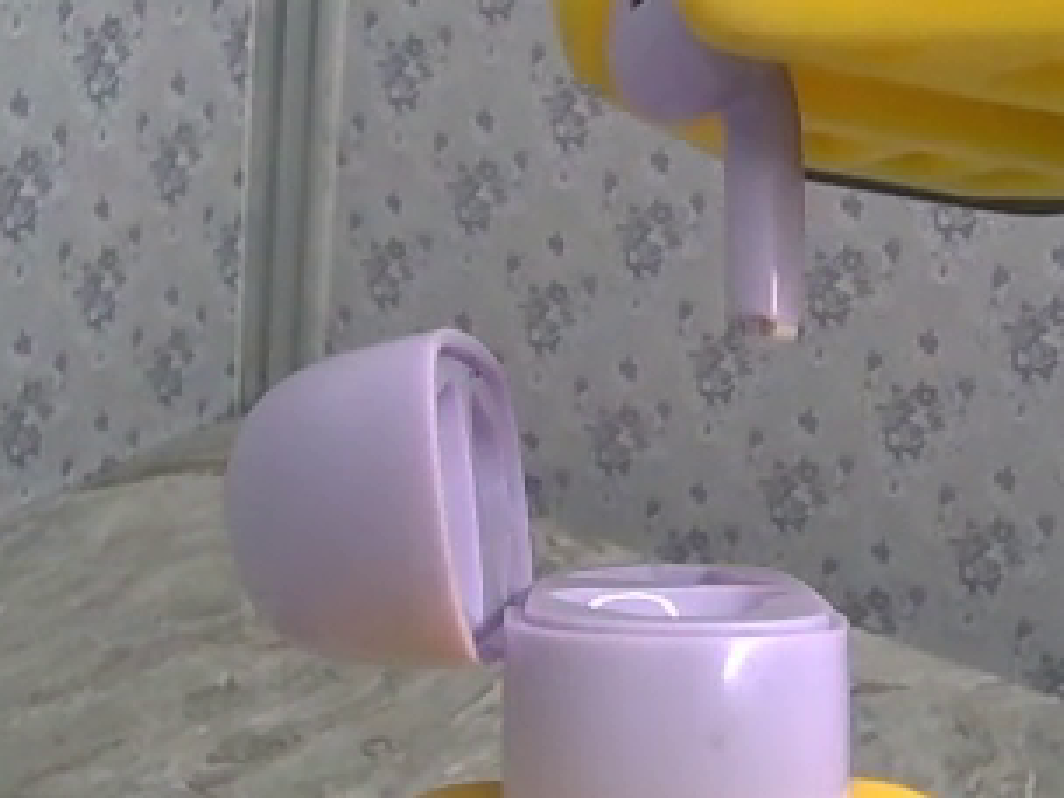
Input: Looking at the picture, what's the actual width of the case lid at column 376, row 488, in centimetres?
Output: 2.0 cm
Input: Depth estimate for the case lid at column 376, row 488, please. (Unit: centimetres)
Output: 7.9 cm
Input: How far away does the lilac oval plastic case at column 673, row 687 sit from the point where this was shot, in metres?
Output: 0.071 m
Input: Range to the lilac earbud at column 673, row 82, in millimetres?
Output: 104 mm
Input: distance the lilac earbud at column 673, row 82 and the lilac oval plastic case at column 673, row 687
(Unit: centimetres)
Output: 5.0 cm
